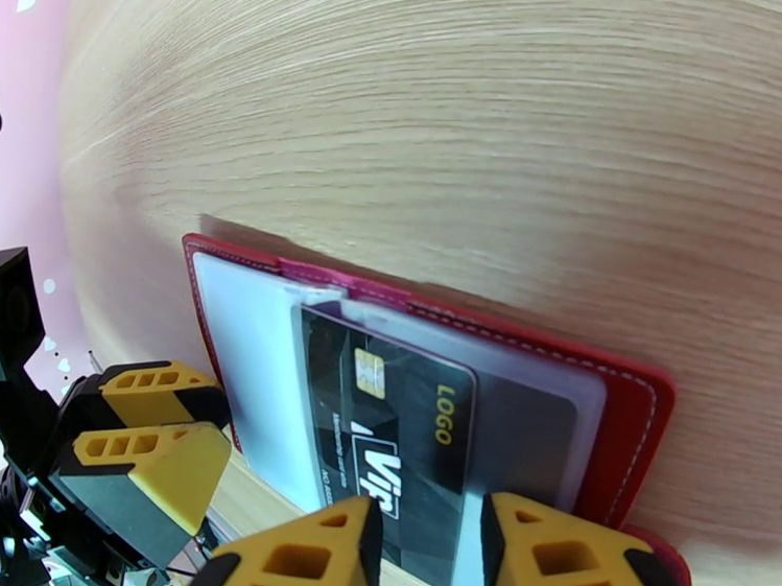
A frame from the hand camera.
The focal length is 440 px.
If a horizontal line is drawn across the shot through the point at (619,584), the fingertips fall above it.
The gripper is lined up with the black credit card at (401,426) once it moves 8 mm to the left and 13 mm up.
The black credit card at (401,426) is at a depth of 99 mm.
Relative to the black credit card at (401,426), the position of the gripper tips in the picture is lower.
